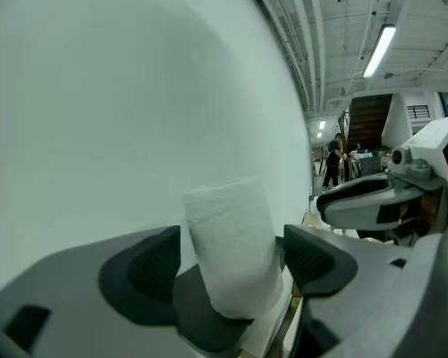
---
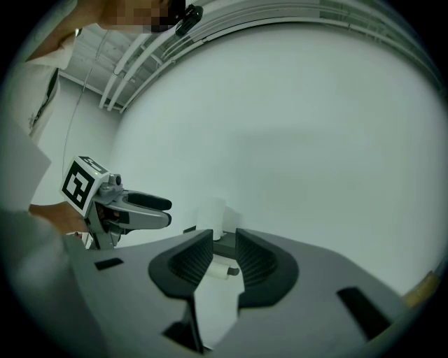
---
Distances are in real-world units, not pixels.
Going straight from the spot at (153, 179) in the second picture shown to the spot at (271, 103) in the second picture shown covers 62 cm.
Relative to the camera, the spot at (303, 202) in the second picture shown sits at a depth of 23 cm.
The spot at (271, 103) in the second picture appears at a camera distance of 30 cm.
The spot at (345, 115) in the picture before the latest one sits 341 cm from the camera.
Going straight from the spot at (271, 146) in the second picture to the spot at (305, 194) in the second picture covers 16 cm.
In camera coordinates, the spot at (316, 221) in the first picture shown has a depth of 102 cm.
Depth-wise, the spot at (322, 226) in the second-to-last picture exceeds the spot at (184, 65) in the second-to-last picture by 75 cm.
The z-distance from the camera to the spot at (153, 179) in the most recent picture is 49 cm.
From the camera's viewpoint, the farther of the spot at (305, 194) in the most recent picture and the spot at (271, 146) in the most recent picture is the spot at (271, 146) in the most recent picture.
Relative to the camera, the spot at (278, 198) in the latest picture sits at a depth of 26 cm.
